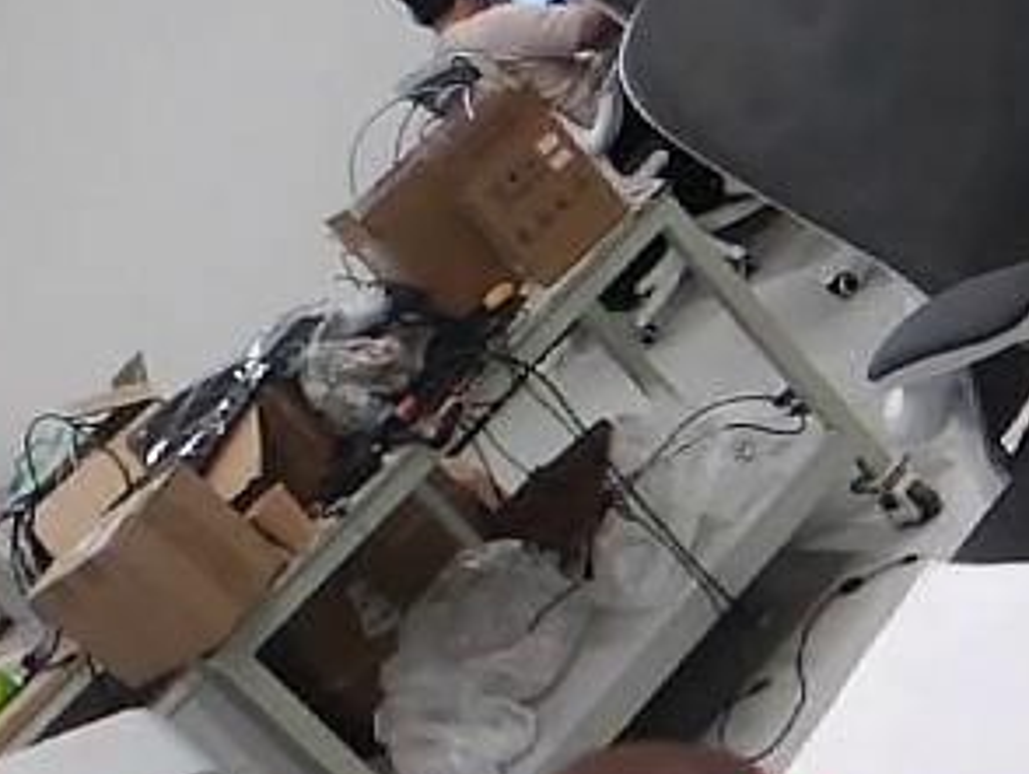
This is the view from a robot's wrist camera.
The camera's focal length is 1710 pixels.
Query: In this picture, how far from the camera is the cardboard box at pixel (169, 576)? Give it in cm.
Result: 262
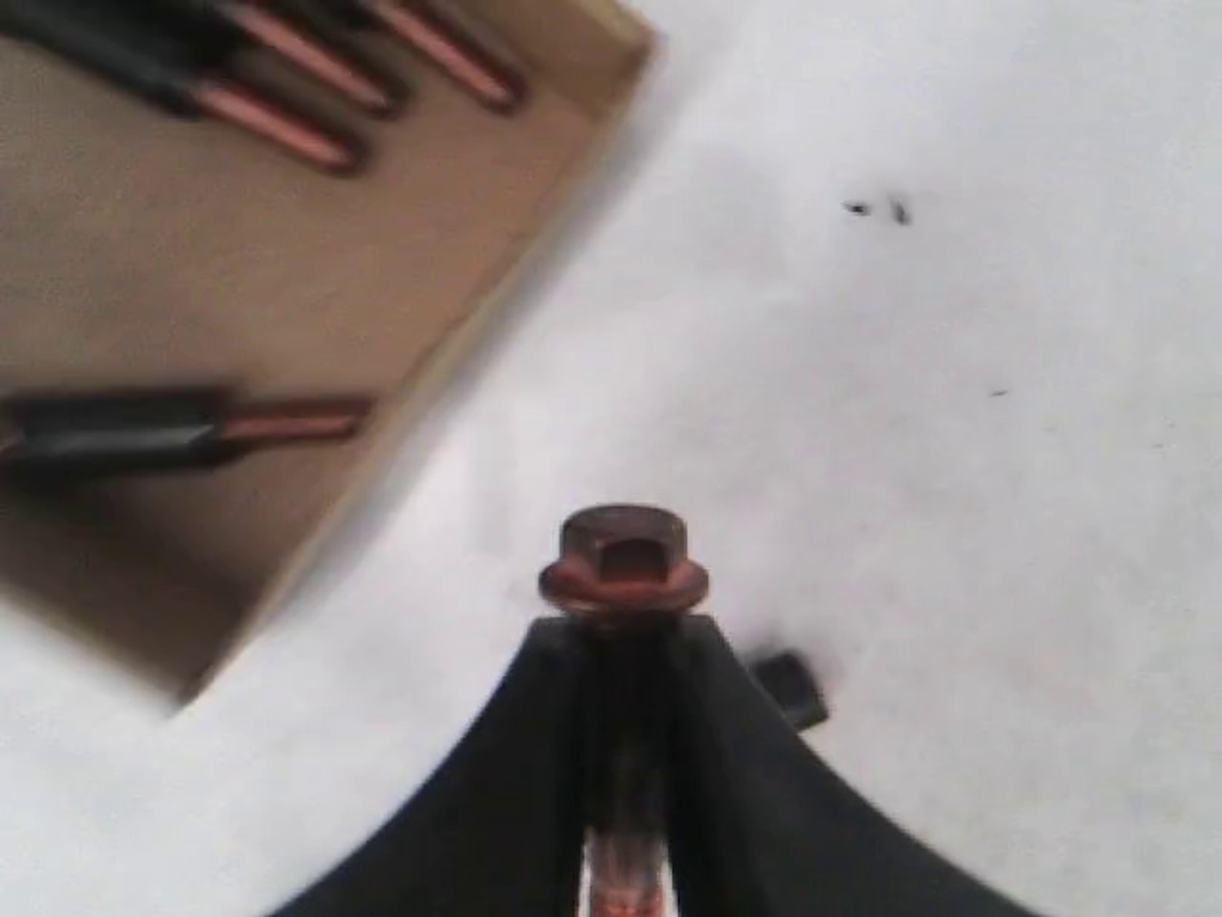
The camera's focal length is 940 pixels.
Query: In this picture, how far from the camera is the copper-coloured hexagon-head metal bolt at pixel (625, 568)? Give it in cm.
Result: 10
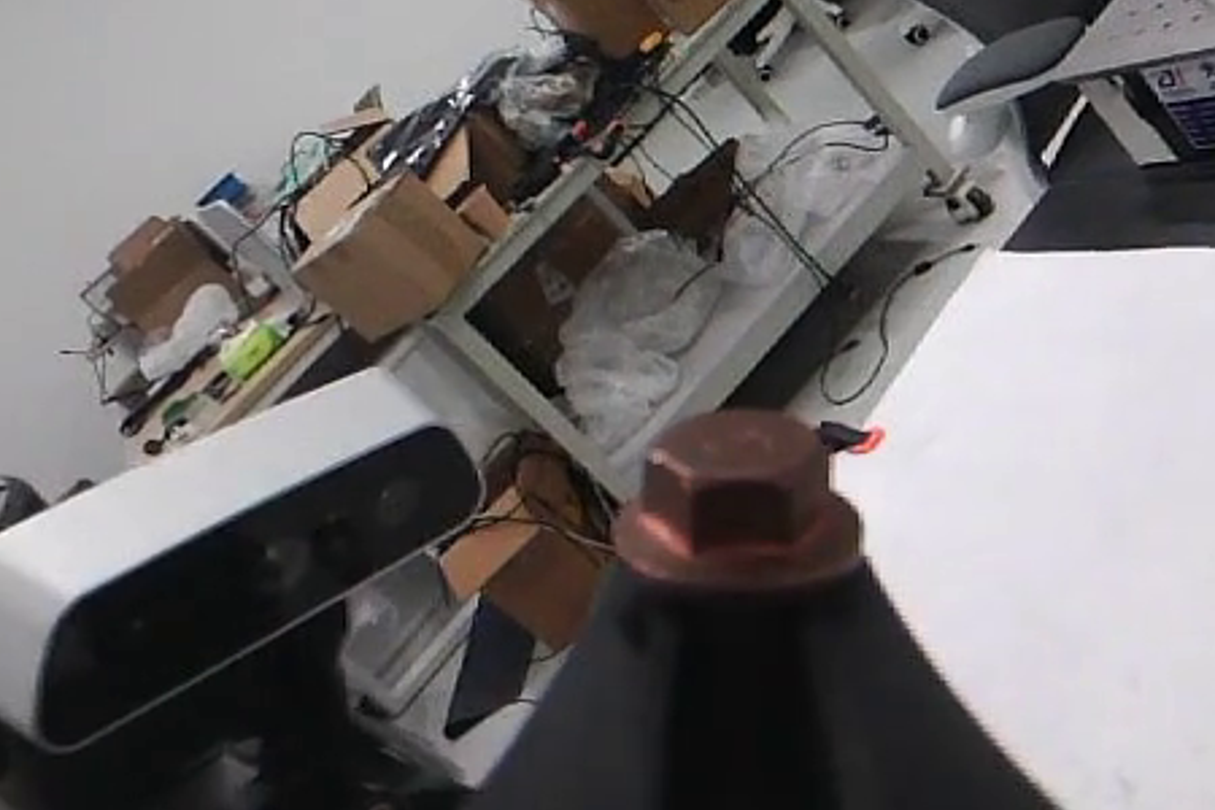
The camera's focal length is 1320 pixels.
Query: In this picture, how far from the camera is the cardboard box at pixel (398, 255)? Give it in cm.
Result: 264
